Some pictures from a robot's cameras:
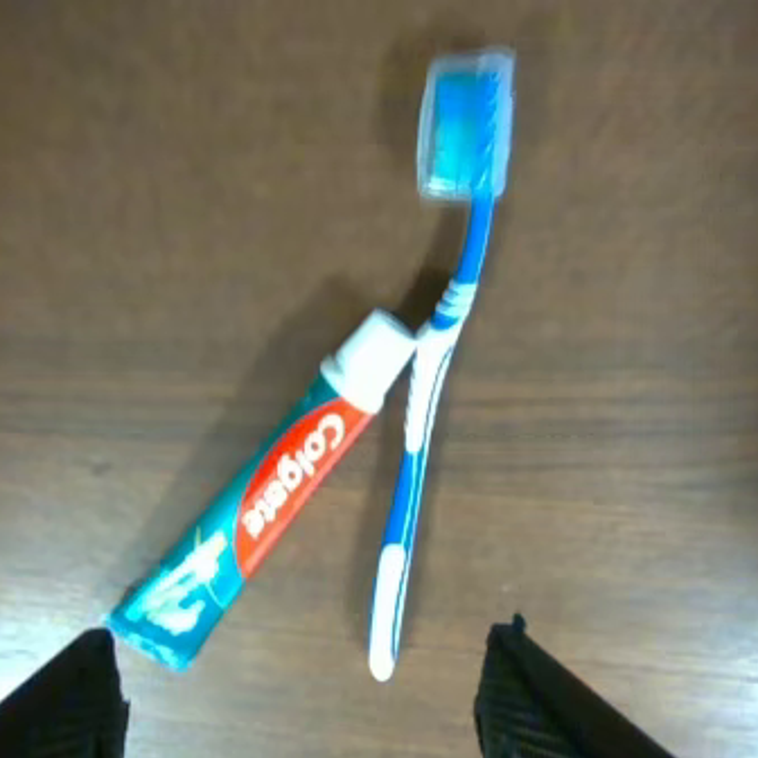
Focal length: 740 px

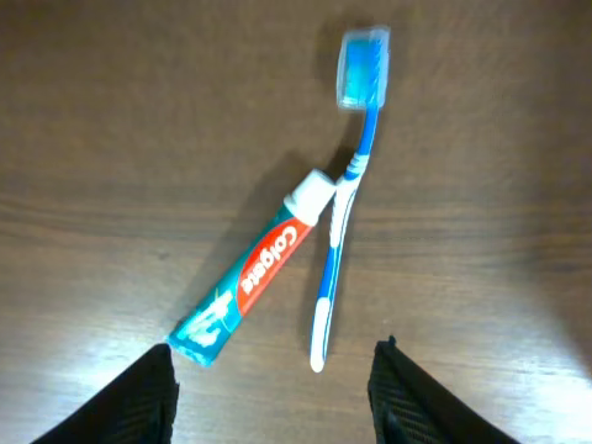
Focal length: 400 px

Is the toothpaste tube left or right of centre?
Left
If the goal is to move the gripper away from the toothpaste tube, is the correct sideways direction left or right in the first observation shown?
Right
